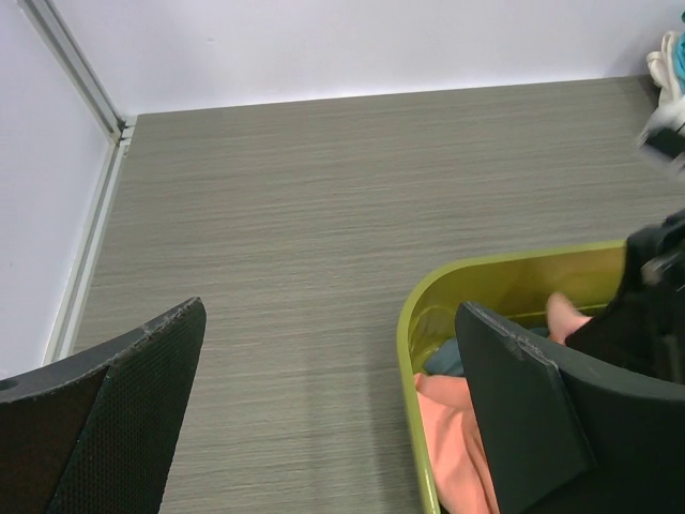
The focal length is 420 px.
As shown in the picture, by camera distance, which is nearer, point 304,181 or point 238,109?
point 304,181

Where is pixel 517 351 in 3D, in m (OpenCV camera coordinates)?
(0.043, 0.023, 0.103)

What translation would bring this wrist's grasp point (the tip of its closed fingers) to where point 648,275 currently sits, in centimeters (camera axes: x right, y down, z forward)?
(15.0, -1.0, 5.0)

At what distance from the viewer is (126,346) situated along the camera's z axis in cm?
10.0

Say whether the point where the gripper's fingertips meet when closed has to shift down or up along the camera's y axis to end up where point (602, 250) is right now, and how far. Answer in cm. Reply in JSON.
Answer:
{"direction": "up", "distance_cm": 2.6}

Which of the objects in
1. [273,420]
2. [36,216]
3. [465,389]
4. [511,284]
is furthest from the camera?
[36,216]

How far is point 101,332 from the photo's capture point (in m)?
0.51

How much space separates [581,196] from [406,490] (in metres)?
0.45

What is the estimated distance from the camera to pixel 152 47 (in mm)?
638

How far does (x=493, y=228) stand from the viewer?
1.841ft

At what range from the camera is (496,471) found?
0.12 m

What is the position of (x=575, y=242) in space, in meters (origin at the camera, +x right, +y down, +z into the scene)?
(0.302, -0.022, 0.544)

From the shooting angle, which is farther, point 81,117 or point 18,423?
point 81,117

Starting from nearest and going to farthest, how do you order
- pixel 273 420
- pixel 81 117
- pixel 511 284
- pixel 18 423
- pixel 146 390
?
1. pixel 18 423
2. pixel 146 390
3. pixel 511 284
4. pixel 273 420
5. pixel 81 117

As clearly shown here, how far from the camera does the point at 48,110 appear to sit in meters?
0.58

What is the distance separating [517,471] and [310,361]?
387 millimetres

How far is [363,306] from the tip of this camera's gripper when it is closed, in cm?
36.3

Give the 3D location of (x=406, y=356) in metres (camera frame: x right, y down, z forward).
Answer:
(0.045, 0.069, 0.301)

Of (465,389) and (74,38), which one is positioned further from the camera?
(74,38)

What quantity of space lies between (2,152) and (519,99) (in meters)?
0.75

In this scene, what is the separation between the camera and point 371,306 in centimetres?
50.9

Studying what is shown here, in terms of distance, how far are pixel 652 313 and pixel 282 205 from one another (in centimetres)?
46.9

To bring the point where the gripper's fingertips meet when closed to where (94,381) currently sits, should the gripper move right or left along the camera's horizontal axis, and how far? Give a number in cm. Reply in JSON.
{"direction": "left", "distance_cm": 4.5}

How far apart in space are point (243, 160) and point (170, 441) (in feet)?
1.90

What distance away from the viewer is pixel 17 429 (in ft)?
0.20

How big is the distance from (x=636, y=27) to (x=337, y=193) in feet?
1.81

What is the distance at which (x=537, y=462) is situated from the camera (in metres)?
0.09
